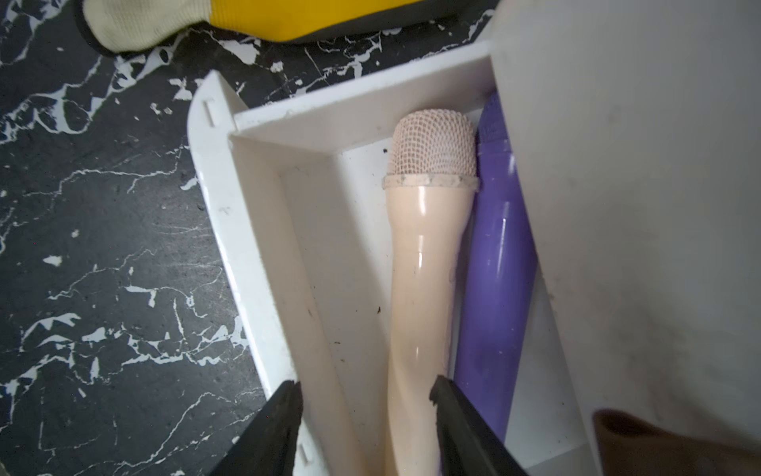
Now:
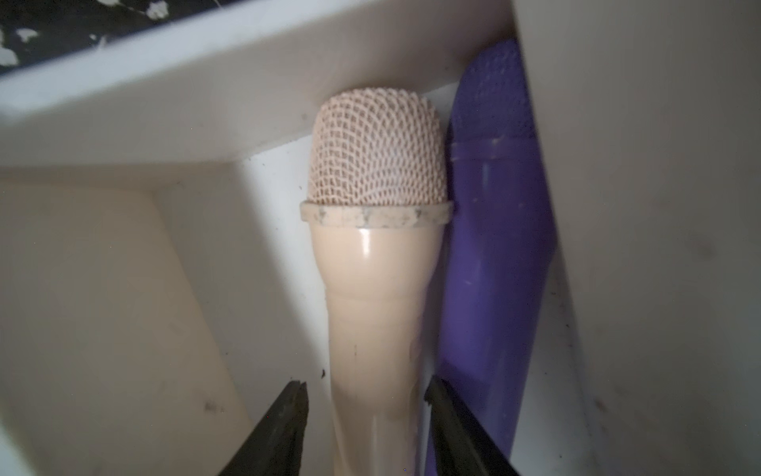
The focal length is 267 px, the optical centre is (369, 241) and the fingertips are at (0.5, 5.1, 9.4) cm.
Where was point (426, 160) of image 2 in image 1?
[465, 150]
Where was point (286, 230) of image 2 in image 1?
[361, 202]
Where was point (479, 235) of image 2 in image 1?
[495, 202]
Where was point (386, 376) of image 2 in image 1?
[434, 290]
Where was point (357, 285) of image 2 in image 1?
[419, 225]
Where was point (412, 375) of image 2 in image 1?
[451, 294]
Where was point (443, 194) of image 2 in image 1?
[474, 172]
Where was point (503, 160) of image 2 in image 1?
[509, 152]
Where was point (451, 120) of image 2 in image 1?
[478, 130]
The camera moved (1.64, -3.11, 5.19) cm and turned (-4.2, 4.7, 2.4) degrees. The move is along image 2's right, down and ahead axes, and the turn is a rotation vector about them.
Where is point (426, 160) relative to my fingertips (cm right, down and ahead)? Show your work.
In image 1: (465, 150)
Lens distortion: small, but non-square pixels can throw off triangulation
Depth: about 7.6 cm
Right of the camera = (x - centre x) * depth / focal length = (426 - 369) * 7.6 / 267 = 1.6 cm
Down from the camera = (y - centre y) * depth / focal length = (160 - 241) * 7.6 / 267 = -2.3 cm
From the fingertips = (right, down, depth) - fingertips = (1.6, -2.3, 7.6) - (0.5, 5.1, 9.4) = (1.1, -7.4, -1.8) cm
Would closing now pinch that exact spot? no
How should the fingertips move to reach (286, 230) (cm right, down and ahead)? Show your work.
In image 1: (361, 202)
Lens distortion: small
Corrected for the turn = (361, 202) rotated by (4.2, -4.7, -2.4) degrees = (337, 182)
Shift in x = 337 - 286 = 51 px
Pixels from centre = 337 - 369 = -32 px
Depth = (focal length * move right - pixels from centre * move ahead) / shift = (267 * 1.64 - (-32) * 5.19) / 51 = (437.88 - (-166.08)) / 51 = 603.96 / 51 = 11.8 cm
Right of the camera = (x - centre x) * depth / focal length = (286 - 369) * 11.8 / 267 = -3.7 cm
Down from the camera = (y - centre y) * depth / focal length = (230 - 241) * 11.8 / 267 = -0.5 cm
From the fingertips = (right, down, depth) - fingertips = (-3.7, -0.5, 11.8) - (0.5, 5.1, 9.4) = (-4.2, -5.6, 2.4) cm
Would closing now pinch that exact spot? no
